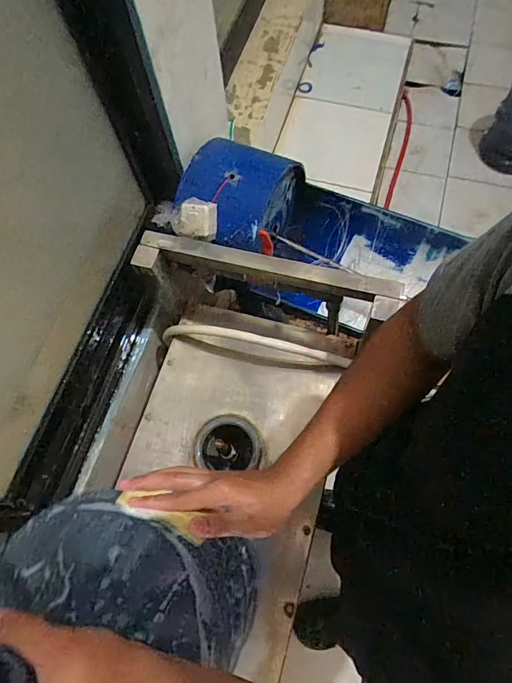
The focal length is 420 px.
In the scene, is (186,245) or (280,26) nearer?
(186,245)

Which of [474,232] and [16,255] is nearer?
[16,255]

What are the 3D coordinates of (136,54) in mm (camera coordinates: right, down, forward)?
(-178, -426, 630)

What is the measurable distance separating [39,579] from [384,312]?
0.54 m

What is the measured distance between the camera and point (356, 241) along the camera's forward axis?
1004mm

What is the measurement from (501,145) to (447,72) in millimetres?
714

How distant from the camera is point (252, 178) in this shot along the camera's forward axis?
2.762 feet

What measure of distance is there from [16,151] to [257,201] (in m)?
0.44

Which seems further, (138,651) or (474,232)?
(474,232)

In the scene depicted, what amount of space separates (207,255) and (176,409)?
0.988ft

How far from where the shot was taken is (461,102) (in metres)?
2.00

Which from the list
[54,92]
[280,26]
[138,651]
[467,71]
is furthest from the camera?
[467,71]

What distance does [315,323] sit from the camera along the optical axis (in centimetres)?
89.9

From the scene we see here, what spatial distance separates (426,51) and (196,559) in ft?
8.39

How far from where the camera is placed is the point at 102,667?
0.29 metres

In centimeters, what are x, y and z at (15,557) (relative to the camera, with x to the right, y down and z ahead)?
(-23.6, 21.2, 41.6)

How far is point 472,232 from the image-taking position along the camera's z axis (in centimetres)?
179.0

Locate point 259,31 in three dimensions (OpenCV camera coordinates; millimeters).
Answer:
(13, -1041, 1423)

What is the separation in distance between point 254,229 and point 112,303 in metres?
0.33

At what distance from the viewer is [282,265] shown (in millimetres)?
685

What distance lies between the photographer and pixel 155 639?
14.27 inches

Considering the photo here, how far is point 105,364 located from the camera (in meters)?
0.85

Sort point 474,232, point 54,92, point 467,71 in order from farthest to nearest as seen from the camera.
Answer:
point 467,71 > point 474,232 > point 54,92
